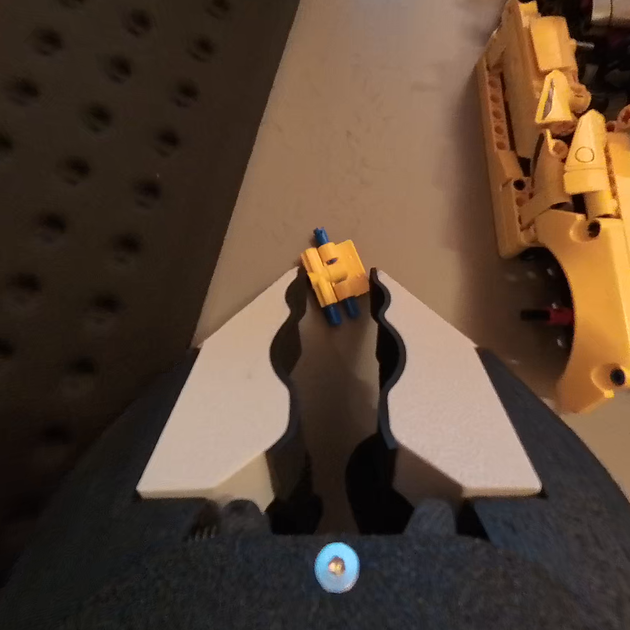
- Give the 3D distance separating pixel <443, 414> and the grey counter at <332, 71>. Report lengths in millimetres. Just the number.
= 168
- So is the grey counter at <332, 71> further from the camera than 350 mm, would you say? Yes or no?
= no
- Which one is closer to the lens, pixel <571, 23> or pixel <443, 414>, in this image?
= pixel <443, 414>
- Say the depth of pixel <399, 147>. Report lengths in millimetres. Just the number.
= 167
- how far past pixel <437, 383> is pixel <273, 194>, depth-wise
Report lengths in millimetres. Just the number.
= 79
- Find the depth of pixel <372, 349>. Report lengths in millimetres. Just the number.
= 150
- What's the distance from my viewpoint to pixel <259, 47>? Report lengths in millimetres. Just the number.
= 158
